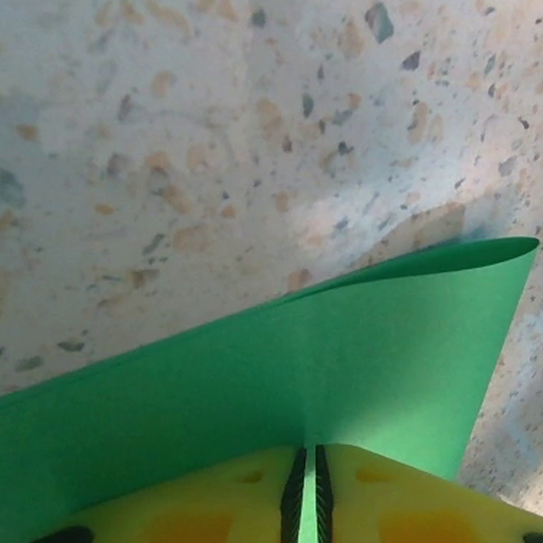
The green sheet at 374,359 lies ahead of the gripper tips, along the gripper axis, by 6 millimetres.
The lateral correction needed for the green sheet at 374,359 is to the right.
